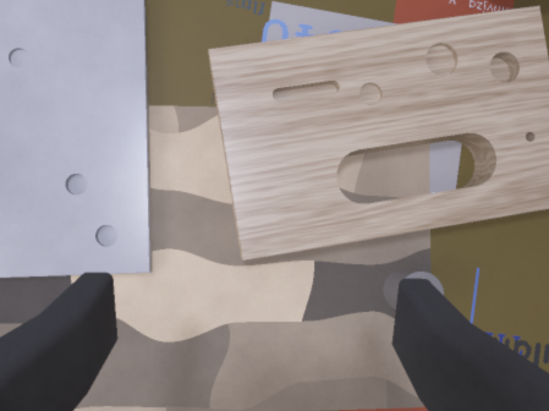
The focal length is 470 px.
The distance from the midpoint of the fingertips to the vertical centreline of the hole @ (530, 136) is 0.20 m.
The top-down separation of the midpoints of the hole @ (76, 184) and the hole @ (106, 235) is 0.04 m.
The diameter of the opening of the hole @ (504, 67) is 0.02 m.
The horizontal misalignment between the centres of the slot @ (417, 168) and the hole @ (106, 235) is 0.20 m.
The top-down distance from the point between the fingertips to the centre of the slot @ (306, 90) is 0.12 m.
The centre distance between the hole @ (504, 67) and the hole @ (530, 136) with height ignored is 0.05 m.
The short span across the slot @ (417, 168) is 0.03 m.
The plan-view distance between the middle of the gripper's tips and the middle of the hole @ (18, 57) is 0.19 m.
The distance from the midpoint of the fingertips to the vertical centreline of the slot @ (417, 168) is 0.13 m.
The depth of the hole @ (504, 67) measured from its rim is 0.01 m.
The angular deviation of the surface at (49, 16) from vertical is 90°.
